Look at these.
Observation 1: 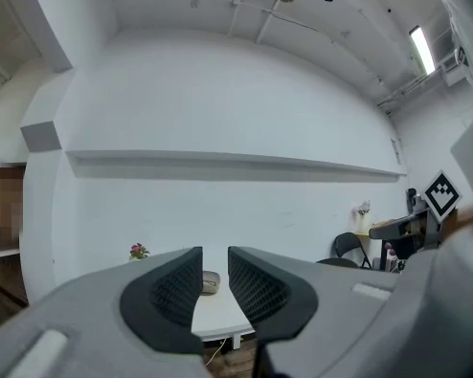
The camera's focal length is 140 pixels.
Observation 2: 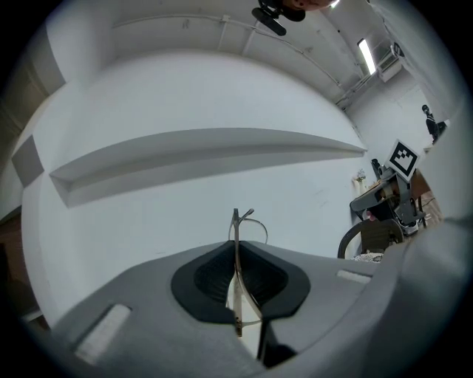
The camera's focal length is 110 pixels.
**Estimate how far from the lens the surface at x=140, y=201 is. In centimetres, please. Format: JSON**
{"value_cm": 41.3}

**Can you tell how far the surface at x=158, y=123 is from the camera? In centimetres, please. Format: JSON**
{"value_cm": 37.0}

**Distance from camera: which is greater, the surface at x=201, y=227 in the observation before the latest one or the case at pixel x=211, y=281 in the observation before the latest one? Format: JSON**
{"value": "surface at x=201, y=227 in the observation before the latest one"}

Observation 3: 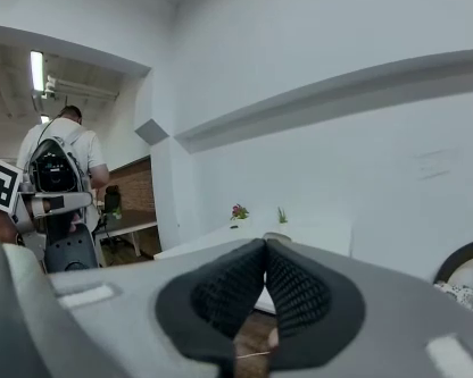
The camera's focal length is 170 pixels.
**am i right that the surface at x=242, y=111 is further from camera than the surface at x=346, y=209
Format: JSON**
{"value": true}

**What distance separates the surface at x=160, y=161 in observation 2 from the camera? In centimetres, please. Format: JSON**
{"value_cm": 49.4}

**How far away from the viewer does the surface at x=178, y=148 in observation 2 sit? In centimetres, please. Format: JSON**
{"value_cm": 49.3}

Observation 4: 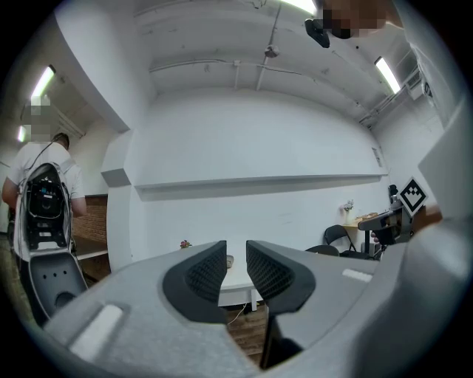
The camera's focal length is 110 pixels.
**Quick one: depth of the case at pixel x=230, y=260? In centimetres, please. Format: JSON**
{"value_cm": 75.2}

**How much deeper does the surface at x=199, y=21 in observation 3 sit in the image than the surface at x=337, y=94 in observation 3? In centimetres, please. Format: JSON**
{"value_cm": 39.0}

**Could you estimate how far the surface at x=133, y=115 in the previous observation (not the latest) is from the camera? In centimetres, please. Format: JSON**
{"value_cm": 220.3}

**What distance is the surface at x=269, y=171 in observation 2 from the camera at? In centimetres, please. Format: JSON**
{"value_cm": 68.5}

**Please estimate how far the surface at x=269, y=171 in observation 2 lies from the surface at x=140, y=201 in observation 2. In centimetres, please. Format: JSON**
{"value_cm": 71.8}

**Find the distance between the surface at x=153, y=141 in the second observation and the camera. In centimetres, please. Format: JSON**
{"value_cm": 38.8}

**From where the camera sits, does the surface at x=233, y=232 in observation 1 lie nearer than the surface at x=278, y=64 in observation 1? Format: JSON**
{"value": true}

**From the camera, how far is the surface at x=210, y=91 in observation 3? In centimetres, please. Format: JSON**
{"value_cm": 107.6}

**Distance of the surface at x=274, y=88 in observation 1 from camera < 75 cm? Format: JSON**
{"value": false}

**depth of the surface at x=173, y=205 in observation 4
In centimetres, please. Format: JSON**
{"value_cm": 114.8}

